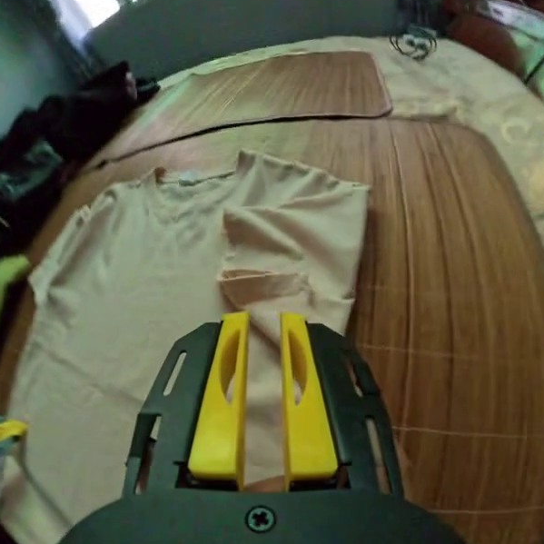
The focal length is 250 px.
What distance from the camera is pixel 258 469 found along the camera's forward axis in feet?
0.496

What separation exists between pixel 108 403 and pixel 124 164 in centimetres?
52.6

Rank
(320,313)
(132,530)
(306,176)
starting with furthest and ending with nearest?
(306,176) > (320,313) > (132,530)

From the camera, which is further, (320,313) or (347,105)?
(347,105)

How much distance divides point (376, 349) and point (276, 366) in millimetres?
84

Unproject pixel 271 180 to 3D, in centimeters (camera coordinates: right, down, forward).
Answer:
(-0.1, -11.9, 32.2)

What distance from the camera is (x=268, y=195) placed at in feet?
1.018

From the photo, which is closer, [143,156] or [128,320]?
[128,320]

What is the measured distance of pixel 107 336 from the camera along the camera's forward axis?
10.36 inches

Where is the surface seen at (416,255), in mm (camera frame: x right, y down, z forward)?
(140, -21, 226)

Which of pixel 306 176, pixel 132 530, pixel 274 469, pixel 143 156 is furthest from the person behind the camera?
pixel 143 156

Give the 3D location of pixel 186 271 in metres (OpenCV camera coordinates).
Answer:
(-0.097, -0.003, 0.280)

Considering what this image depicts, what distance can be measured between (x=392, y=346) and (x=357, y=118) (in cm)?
38.1

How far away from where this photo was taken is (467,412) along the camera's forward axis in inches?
5.42

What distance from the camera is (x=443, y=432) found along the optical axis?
0.446 ft

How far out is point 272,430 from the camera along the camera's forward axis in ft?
0.546

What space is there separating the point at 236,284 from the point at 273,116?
0.364 meters

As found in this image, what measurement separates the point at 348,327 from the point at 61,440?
0.368 meters

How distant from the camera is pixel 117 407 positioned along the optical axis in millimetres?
208

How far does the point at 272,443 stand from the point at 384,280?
171mm

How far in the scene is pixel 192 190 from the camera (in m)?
0.360

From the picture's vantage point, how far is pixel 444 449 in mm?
128
